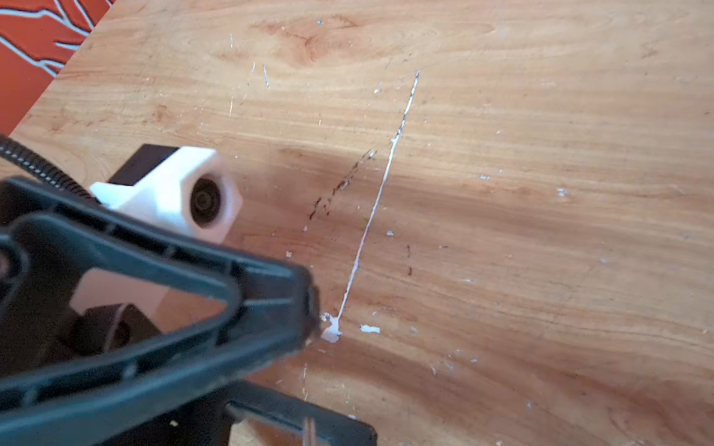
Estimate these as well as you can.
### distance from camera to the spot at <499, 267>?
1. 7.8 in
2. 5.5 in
1

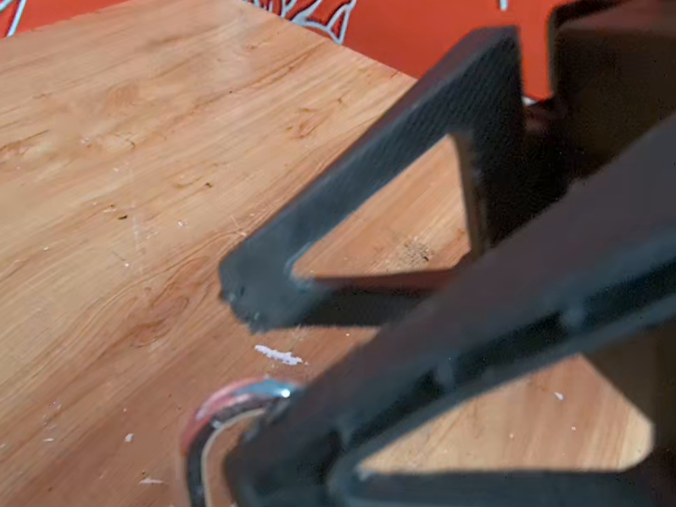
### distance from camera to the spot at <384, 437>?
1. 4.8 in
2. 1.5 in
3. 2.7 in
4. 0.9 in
3

